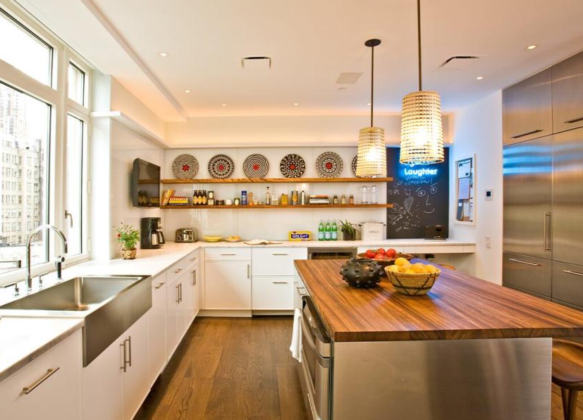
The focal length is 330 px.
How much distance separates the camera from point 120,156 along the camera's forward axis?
3.36 m

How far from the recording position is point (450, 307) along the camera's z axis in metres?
1.63

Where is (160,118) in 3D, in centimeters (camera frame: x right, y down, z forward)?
(-183, -129, 467)

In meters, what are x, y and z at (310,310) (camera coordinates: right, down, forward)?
(0.11, 0.56, 1.85)

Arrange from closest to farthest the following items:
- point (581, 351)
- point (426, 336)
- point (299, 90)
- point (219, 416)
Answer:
point (426, 336)
point (581, 351)
point (219, 416)
point (299, 90)

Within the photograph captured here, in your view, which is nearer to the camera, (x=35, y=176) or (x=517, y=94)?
(x=35, y=176)

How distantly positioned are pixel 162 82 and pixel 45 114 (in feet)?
4.24

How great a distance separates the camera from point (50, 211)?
259 centimetres

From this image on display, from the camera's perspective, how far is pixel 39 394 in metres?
1.24

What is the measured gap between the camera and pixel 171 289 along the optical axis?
2949 mm

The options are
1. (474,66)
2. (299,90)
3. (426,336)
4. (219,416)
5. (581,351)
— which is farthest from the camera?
(299,90)

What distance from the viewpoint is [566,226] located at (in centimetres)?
292

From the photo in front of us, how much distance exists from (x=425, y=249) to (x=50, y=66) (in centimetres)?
439

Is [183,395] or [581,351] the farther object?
[183,395]

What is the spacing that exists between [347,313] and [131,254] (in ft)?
7.75

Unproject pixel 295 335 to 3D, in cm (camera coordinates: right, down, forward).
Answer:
(3, 82, 217)

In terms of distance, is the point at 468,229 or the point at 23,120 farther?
the point at 468,229

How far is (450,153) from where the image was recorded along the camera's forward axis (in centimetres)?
492

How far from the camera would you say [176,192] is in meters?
4.91

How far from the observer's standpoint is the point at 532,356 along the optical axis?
136 centimetres

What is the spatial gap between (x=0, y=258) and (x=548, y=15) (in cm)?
399

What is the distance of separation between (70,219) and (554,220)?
172 inches

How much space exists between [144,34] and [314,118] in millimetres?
2776
